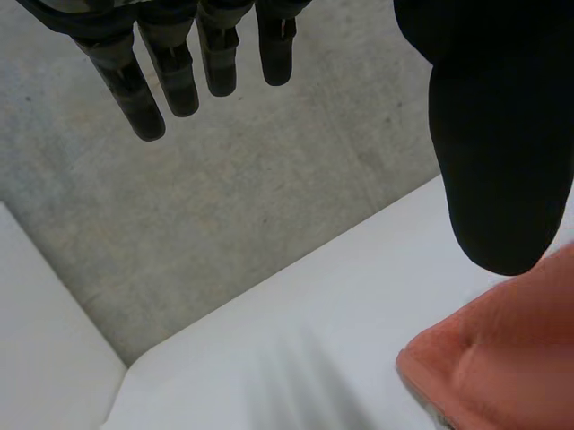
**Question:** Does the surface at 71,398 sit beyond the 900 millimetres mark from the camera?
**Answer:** no

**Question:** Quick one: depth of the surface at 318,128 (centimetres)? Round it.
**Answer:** 67 centimetres

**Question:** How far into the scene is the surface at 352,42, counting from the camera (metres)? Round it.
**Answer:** 0.66 metres

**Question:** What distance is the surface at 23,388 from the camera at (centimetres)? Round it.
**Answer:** 40 centimetres

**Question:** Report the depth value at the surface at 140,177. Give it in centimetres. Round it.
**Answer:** 61 centimetres

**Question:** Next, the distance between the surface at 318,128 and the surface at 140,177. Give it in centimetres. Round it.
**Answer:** 34 centimetres

